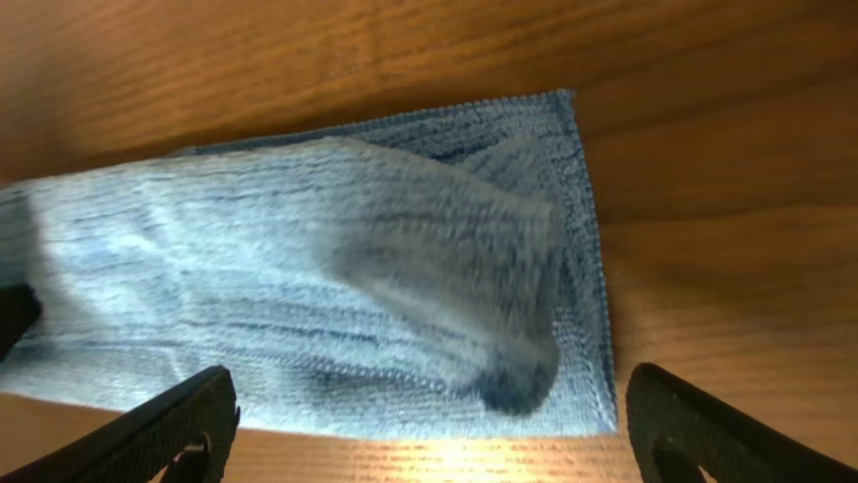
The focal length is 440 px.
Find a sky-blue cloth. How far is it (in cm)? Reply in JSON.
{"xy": [358, 260], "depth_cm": 13.1}
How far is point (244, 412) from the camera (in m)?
0.170
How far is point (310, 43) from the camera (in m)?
0.168
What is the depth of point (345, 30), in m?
0.163
